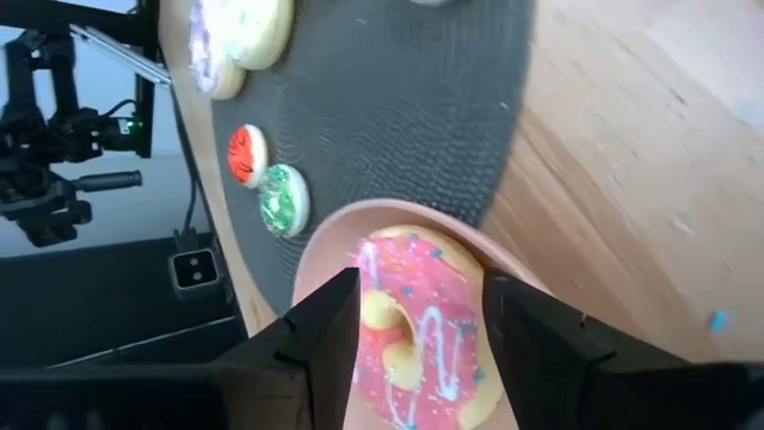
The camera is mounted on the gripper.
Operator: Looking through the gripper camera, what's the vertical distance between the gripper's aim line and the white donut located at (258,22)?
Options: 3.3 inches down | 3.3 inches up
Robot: 3.3 inches up
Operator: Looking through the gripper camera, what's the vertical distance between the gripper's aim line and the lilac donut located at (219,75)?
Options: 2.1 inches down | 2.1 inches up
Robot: 2.1 inches up
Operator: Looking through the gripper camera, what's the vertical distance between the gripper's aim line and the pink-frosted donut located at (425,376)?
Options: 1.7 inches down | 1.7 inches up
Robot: 1.7 inches down
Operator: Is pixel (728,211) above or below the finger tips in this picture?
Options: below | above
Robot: above
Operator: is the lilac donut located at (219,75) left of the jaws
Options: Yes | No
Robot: Yes
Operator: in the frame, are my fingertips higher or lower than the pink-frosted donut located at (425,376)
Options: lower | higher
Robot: higher
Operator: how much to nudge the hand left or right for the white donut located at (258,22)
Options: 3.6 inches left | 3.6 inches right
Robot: 3.6 inches left
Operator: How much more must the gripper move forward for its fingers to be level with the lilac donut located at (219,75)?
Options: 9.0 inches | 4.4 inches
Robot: 9.0 inches
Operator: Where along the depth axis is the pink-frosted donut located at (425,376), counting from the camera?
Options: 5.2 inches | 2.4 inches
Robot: 5.2 inches
